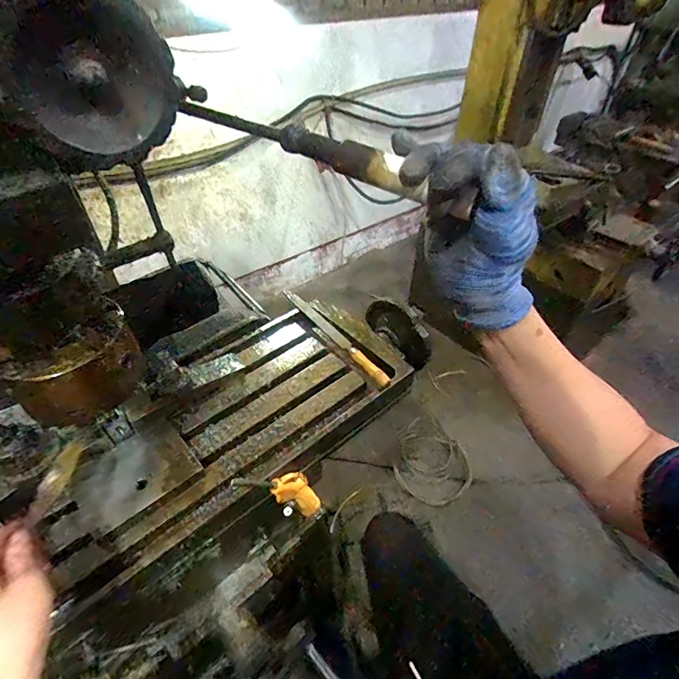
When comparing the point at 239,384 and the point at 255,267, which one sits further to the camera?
the point at 255,267

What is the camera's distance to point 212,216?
1.708 metres

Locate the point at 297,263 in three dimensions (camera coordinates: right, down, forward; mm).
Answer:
(-220, -395, 2172)

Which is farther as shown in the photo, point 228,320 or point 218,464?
point 228,320

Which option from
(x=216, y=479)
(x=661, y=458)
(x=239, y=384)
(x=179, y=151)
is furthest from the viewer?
(x=179, y=151)

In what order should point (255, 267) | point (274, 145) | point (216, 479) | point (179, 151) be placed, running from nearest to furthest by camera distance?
1. point (216, 479)
2. point (179, 151)
3. point (274, 145)
4. point (255, 267)

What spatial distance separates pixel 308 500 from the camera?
58.6 cm

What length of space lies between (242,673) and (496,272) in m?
0.614

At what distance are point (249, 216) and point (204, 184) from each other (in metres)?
0.256

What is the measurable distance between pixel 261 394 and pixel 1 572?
0.340 metres

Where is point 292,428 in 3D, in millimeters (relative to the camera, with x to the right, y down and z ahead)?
(-64, 121, 565)

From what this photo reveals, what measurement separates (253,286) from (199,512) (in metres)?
1.684

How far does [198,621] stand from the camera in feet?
1.859

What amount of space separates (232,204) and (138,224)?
15.29 inches

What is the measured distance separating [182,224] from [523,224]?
160.4 cm

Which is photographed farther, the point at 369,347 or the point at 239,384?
the point at 369,347

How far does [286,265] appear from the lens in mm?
2129

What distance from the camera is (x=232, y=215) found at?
5.808 feet

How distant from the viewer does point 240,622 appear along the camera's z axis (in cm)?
57.2

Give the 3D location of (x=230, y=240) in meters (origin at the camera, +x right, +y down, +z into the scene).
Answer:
(-0.475, -0.434, 1.819)

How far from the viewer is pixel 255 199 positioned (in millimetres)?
1795

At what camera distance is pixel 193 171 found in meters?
1.562

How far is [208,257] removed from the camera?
174.9cm
